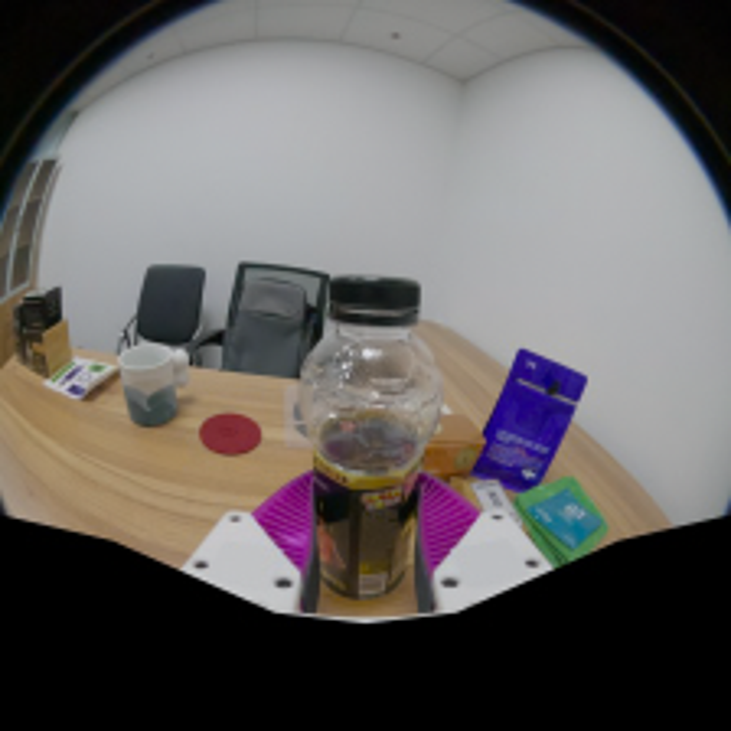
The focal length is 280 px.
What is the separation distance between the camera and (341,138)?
48.18 inches

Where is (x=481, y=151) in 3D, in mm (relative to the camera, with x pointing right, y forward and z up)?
(617, 1117, 1148)

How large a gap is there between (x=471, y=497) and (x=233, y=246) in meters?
1.582

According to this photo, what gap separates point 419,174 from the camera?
1.400m

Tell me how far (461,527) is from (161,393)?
1.252 ft

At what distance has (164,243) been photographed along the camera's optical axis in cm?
121.8

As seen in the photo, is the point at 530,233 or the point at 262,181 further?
the point at 262,181

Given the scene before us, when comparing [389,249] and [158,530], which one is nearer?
[158,530]

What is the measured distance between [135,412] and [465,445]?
0.440 meters

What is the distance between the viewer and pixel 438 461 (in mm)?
323

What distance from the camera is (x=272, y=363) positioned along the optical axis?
3.415 ft

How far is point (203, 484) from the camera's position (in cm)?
26.0

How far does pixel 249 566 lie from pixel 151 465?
29.9 centimetres

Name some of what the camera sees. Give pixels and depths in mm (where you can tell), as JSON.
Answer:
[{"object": "purple pouch", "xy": [533, 419], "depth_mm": 346}, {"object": "dark box", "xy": [40, 331]}, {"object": "teal packet", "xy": [569, 510], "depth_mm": 272}, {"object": "round red coaster", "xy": [230, 432], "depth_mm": 356}, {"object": "clear plastic bottle", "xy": [367, 425]}, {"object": "wooden table", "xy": [197, 474], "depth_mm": 269}]

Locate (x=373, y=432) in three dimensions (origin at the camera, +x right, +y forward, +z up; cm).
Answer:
(0.2, 9.3, -2.3)

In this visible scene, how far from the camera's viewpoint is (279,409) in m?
0.441

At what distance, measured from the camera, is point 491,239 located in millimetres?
1120

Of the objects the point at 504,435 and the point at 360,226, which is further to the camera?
the point at 360,226
